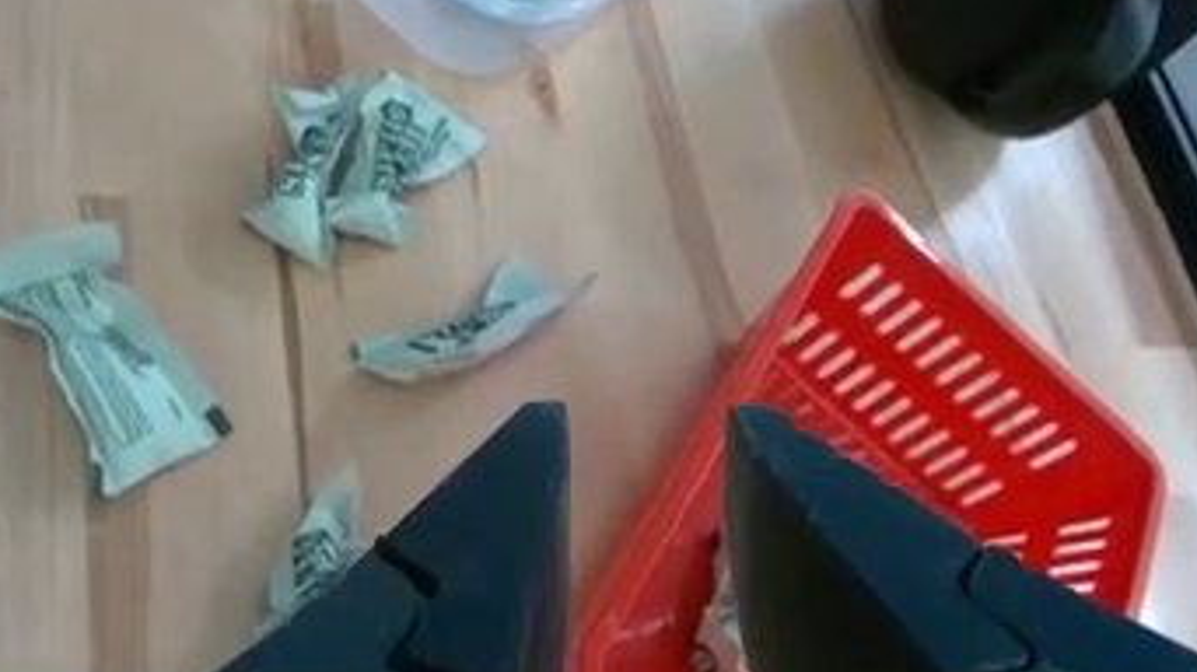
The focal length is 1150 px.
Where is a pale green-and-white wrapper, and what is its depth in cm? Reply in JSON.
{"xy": [145, 411], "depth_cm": 23.4}
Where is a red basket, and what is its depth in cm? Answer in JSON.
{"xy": [887, 358], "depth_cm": 31.0}
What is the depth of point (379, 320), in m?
0.276
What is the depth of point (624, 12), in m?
0.366
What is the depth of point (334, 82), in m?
0.300
